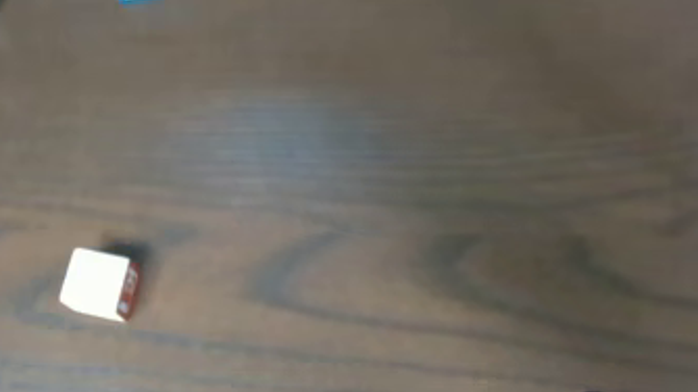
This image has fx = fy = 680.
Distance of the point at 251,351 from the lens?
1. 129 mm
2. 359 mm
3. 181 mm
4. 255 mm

2.

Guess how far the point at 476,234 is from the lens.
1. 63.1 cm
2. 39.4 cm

2.

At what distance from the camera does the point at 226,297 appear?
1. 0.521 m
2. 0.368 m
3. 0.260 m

2.

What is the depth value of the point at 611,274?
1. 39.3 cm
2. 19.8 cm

1.

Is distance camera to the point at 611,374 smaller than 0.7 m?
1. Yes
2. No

1.

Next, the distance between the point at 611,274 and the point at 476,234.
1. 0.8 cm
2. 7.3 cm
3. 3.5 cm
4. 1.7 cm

2.

